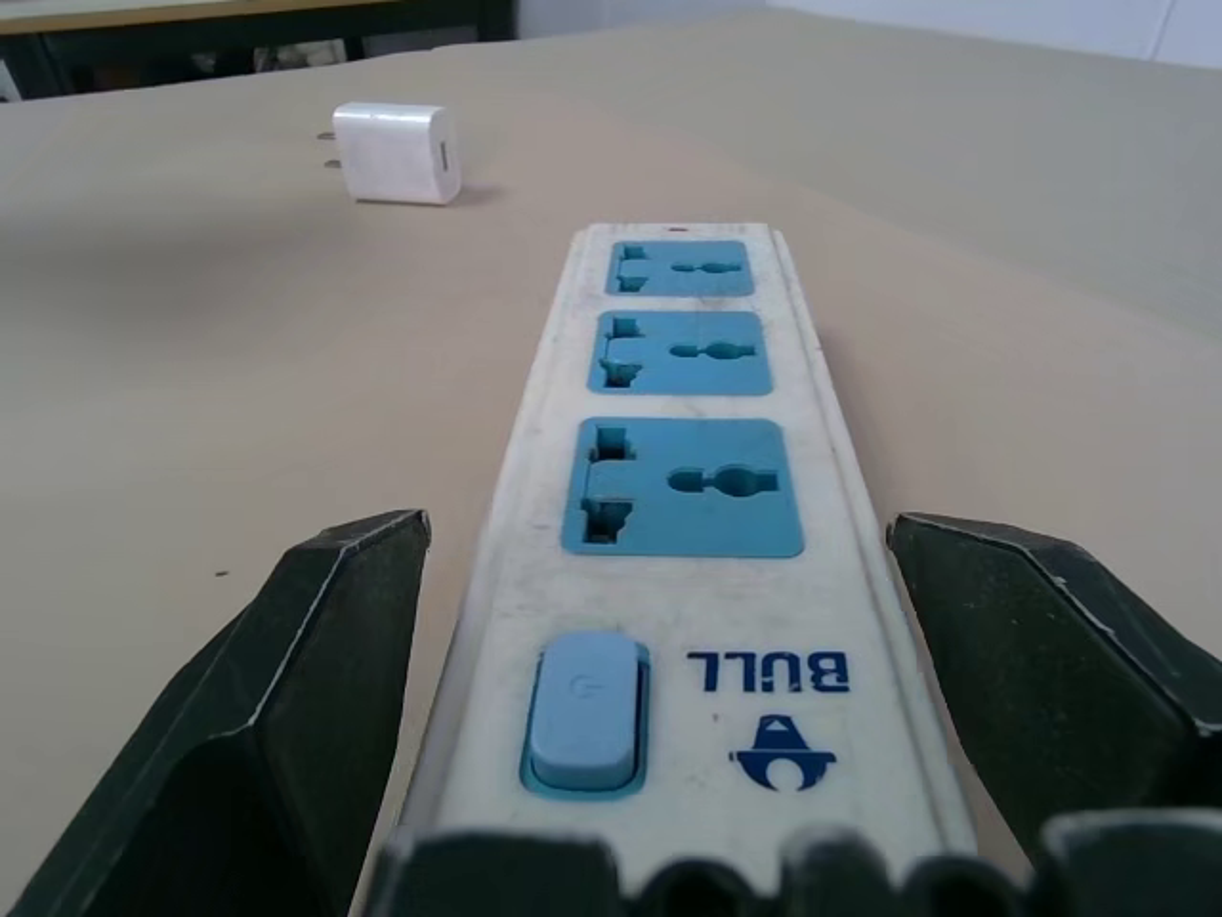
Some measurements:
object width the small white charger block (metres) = 0.046
